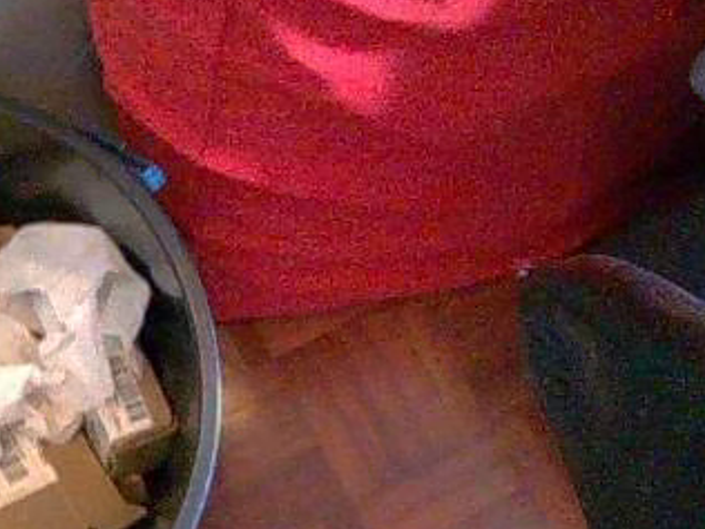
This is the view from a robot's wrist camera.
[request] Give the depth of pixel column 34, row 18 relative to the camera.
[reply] Roughly 489 mm.
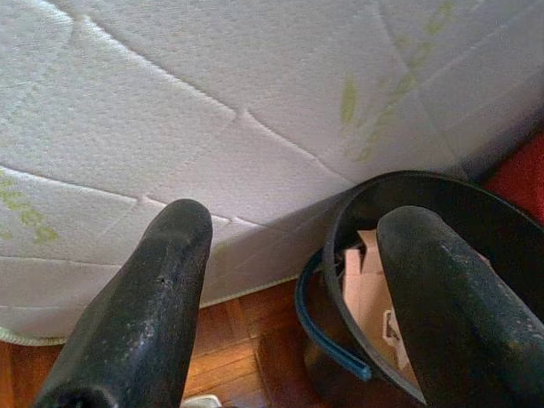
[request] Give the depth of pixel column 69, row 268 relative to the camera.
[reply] Roughly 327 mm.
